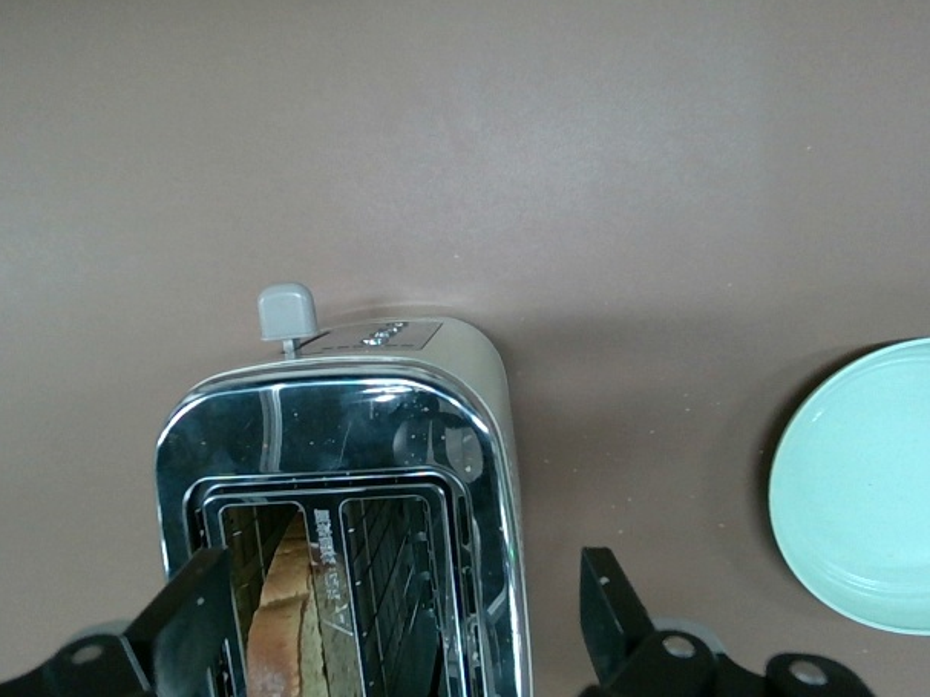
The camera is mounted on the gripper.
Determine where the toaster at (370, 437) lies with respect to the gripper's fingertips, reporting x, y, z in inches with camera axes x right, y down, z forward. (-0.7, -0.9, 2.7)
